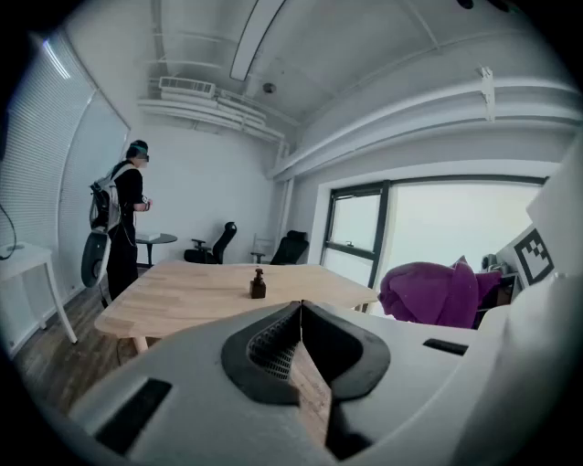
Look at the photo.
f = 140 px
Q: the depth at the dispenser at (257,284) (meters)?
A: about 0.65 m
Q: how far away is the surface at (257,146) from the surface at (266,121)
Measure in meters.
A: about 0.55 m
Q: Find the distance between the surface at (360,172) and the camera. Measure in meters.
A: about 1.42 m
